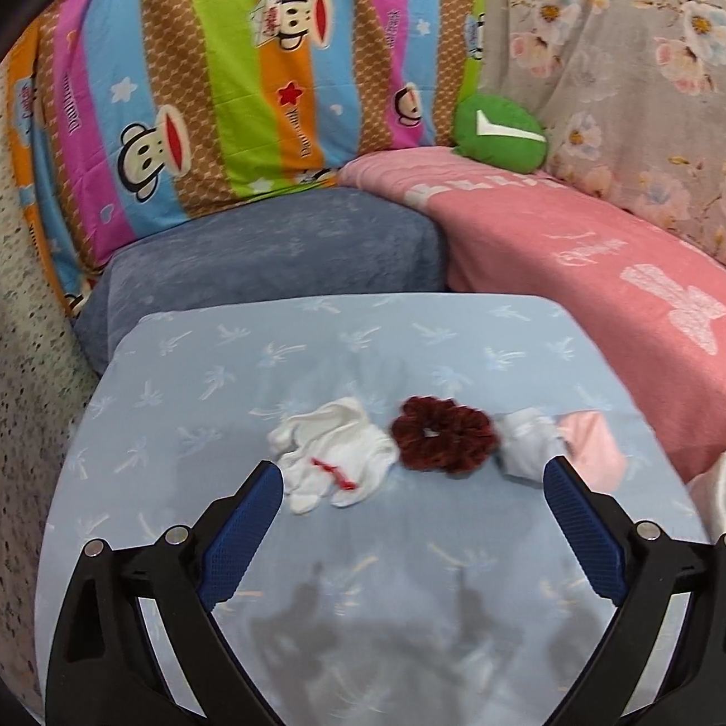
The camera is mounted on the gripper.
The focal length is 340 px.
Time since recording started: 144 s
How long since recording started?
It has been 144 s since recording started.
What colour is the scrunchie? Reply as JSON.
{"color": "dark red"}
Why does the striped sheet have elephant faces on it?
The striped sheet has monkey faces on it, not elephants.
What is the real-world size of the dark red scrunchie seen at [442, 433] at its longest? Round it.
9 cm.
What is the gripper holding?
Nothing
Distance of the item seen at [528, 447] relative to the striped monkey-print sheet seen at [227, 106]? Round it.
86 cm.
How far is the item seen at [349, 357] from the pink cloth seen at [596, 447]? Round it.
27 cm.
